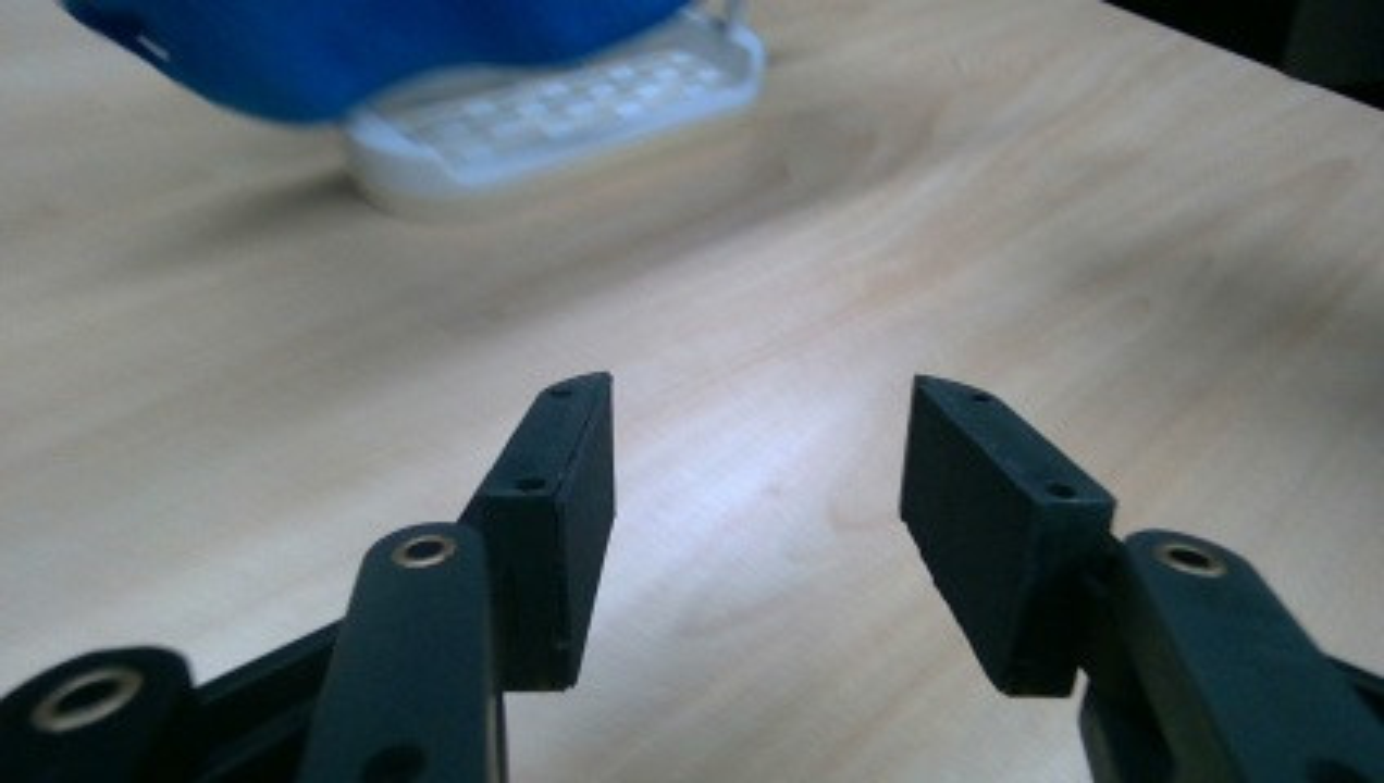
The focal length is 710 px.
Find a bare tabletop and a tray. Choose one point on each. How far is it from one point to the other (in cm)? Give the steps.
Bare tabletop: pixel (1059, 246), depth ≈ 26.1 cm
Tray: pixel (572, 122), depth ≈ 26.0 cm
Gap in the image plane ≈ 18.5 cm
Depth gap = 26.1 - 26.0 = 0.1 cm
Total distance = sqrt(gap in the image plane^2 + depth gap^2) = sqrt(18.5^2 + 0.1^2) = 18.5 cm
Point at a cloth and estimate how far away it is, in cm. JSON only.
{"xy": [373, 50], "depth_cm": 20.1}
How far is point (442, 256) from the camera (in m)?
0.22
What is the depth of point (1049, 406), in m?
0.20
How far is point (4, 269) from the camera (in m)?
0.20
